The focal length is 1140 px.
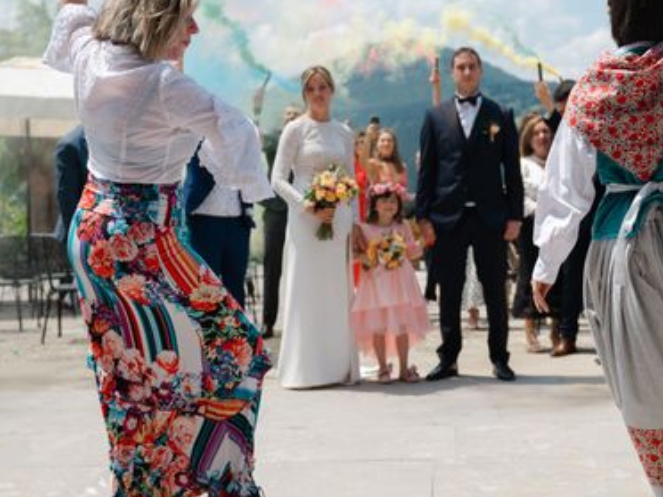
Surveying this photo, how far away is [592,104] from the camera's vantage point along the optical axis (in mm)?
4269

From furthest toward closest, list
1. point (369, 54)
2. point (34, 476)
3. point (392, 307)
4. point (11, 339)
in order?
point (369, 54)
point (11, 339)
point (392, 307)
point (34, 476)

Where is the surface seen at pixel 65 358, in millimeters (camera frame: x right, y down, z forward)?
(-2451, 1017, 10668)

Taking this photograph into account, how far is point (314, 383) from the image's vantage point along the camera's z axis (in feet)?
27.2

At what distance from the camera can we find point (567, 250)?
4439 mm

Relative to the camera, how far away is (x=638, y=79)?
417cm

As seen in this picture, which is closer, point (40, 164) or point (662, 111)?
point (662, 111)

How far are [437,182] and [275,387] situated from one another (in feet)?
6.34

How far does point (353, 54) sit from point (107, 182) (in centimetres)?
1093

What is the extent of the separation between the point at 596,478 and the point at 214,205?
3654 mm

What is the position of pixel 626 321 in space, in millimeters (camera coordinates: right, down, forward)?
(1102, 273, 4234)

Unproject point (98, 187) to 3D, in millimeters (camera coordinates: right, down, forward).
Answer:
(-836, -218, 4158)

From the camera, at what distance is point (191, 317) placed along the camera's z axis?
421 cm

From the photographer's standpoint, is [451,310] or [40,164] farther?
[40,164]

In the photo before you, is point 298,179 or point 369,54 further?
point 369,54

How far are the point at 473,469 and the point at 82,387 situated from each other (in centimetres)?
433

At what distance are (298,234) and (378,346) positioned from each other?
1.03m

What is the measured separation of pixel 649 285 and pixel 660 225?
0.77 feet

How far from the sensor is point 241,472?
4.32 m

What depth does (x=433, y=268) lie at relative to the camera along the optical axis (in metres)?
9.22

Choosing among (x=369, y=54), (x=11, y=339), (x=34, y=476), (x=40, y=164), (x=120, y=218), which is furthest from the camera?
(x=40, y=164)

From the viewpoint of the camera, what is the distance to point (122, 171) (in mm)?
4118

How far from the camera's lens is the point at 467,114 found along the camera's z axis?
27.5 ft
